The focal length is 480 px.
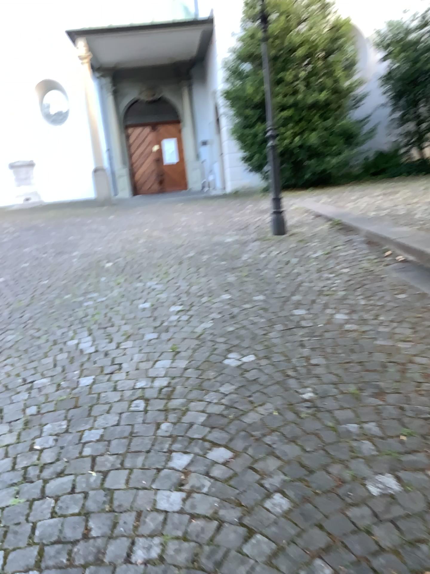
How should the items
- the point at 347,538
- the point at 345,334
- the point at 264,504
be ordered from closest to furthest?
the point at 347,538, the point at 264,504, the point at 345,334

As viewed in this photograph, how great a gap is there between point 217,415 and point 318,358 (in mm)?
749

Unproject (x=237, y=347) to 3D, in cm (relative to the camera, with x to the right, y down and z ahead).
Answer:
(14, 41, 290)

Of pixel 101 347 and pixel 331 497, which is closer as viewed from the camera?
pixel 331 497

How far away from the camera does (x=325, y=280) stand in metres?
3.99

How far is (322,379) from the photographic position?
8.07ft

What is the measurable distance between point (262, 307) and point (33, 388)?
65.2 inches

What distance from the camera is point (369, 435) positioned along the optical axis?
198 cm

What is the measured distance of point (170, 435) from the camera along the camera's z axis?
2.12 meters

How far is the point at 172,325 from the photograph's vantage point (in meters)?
3.31

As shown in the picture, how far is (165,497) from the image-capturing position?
1750 millimetres

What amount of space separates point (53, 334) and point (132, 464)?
5.58 feet

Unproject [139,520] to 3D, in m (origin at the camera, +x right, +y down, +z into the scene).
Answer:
(-0.26, 0.84, 1.66)

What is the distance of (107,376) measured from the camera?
2.69 m

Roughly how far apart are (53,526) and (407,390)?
163cm

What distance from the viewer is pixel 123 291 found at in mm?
4164

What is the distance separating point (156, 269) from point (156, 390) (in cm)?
239

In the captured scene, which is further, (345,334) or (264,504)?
(345,334)

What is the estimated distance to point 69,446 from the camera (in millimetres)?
2105

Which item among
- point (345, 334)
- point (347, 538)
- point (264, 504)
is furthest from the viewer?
point (345, 334)

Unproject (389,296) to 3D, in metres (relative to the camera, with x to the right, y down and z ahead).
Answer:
(1.30, 0.11, 3.51)

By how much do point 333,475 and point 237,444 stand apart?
42 centimetres
